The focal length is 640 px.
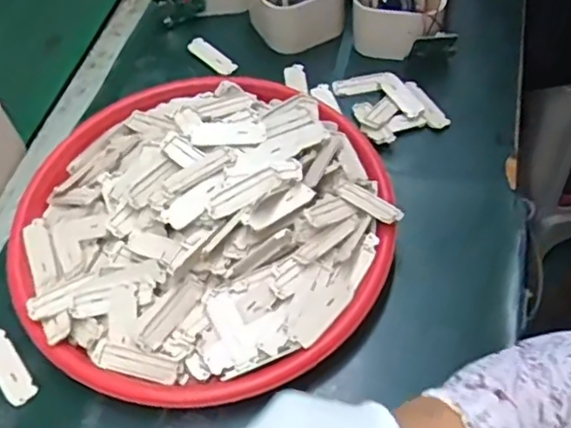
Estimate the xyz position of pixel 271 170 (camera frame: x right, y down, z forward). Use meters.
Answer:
(-0.011, -0.032, 0.478)

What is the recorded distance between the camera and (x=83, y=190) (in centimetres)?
51.7

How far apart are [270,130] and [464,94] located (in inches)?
7.84

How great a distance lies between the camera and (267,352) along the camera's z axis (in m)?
0.443

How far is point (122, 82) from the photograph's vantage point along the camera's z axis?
2.050 ft

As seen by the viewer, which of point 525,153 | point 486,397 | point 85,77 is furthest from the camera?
point 525,153

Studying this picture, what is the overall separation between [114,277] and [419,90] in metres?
0.320

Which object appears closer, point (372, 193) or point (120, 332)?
point (120, 332)

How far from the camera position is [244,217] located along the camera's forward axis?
0.464 meters

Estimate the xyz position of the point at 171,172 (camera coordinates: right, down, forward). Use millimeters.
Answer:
(-86, -32, 488)

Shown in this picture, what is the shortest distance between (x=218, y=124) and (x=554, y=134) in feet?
2.314

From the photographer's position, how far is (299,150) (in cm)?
49.5

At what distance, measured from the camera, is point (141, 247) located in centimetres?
46.3

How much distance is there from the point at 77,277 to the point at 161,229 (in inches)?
2.79

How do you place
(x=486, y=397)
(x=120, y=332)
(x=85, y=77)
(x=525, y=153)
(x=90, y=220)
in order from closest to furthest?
(x=486, y=397) < (x=120, y=332) < (x=90, y=220) < (x=85, y=77) < (x=525, y=153)

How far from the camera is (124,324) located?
1.478 feet

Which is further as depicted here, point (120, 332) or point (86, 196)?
point (86, 196)

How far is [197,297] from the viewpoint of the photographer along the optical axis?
1.540ft

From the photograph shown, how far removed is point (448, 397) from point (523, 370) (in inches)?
2.10

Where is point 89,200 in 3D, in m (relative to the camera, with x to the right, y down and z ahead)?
(-0.152, -0.011, 0.501)

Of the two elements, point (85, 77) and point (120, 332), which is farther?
point (85, 77)

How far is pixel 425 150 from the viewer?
56.3cm

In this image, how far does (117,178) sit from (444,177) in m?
0.270
